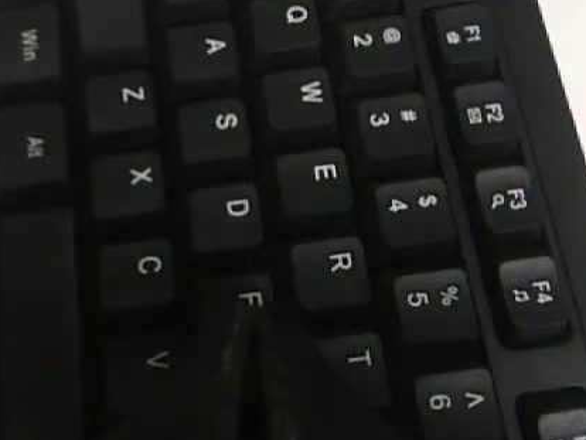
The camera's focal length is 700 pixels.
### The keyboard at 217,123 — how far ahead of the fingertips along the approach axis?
Roughly 4.3cm

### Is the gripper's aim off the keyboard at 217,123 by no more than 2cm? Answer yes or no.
No

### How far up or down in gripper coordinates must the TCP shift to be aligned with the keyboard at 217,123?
Up: 3.6cm

